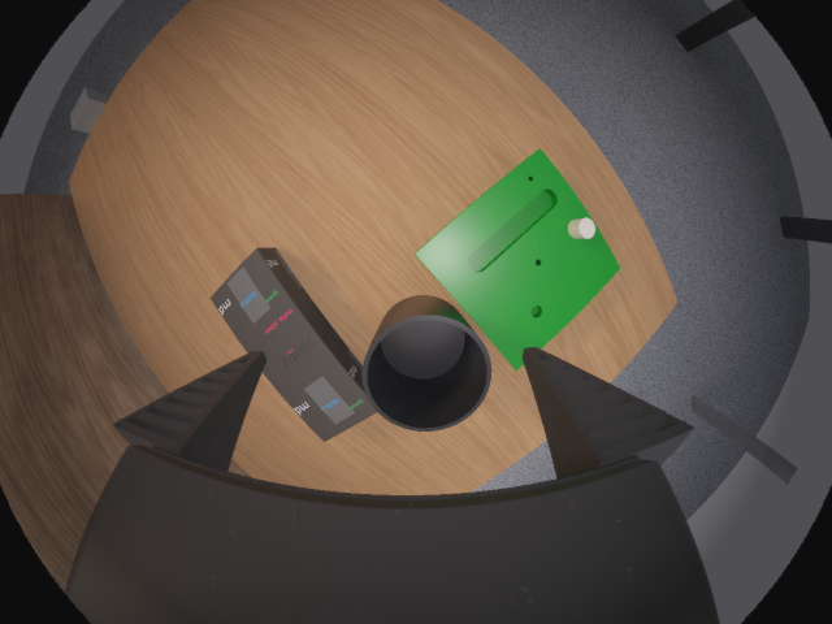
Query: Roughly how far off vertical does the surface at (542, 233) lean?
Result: 90 degrees
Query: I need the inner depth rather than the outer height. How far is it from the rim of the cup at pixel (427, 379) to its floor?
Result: 9 cm
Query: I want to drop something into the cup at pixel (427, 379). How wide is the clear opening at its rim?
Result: 8 cm
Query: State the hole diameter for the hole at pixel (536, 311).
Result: 1 cm
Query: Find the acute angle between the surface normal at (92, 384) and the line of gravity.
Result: 90 degrees
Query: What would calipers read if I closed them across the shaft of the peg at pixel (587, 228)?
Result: 2 cm
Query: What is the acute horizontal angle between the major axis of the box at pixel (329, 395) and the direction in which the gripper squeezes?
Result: 56 degrees
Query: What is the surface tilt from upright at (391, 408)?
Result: 1 degree
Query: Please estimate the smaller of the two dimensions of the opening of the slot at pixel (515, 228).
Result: 2 cm
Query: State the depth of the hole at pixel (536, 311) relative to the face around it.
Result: 1 cm
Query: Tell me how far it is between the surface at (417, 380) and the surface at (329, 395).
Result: 9 cm
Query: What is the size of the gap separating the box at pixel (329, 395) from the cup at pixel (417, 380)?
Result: 2 cm
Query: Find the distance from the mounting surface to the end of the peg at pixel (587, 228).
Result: 2 cm
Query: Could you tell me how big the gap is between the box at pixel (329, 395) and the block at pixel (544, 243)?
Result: 11 cm
